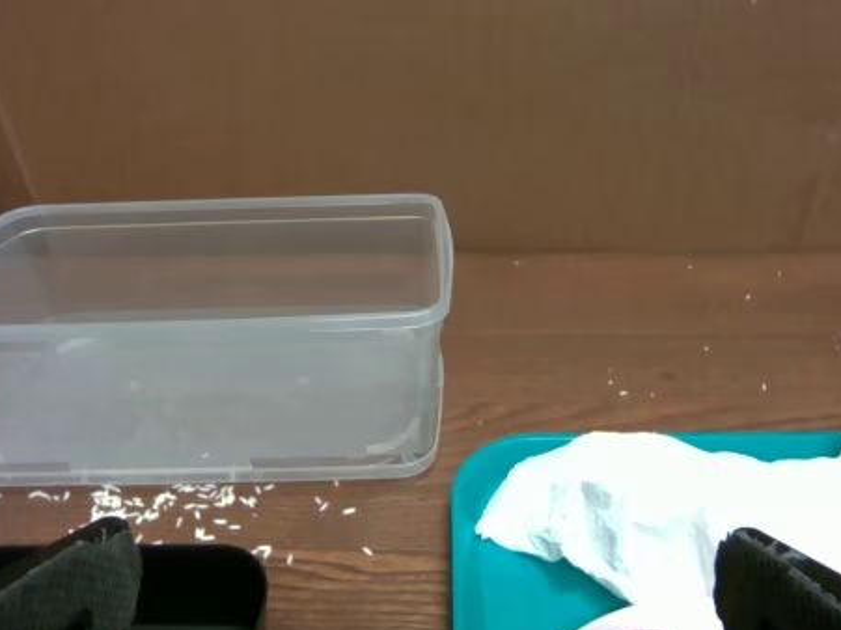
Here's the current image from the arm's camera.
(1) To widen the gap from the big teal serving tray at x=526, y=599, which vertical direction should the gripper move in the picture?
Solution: up
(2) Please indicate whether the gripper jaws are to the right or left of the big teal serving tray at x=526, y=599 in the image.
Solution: left
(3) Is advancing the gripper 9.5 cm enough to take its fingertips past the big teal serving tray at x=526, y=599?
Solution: nope
